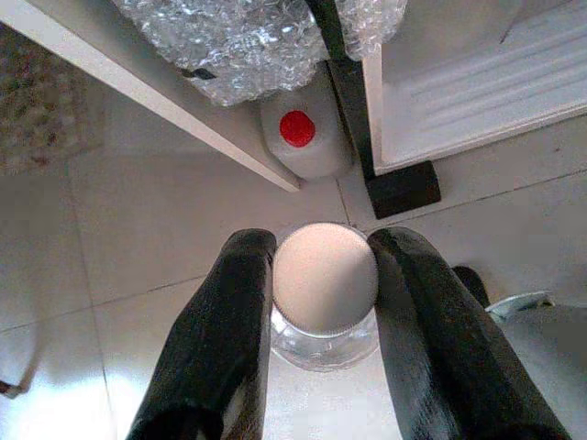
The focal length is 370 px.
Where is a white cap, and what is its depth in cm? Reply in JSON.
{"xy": [325, 268], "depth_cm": 9.0}
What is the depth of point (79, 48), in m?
0.199
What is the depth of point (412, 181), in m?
0.605
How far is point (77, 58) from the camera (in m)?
0.203
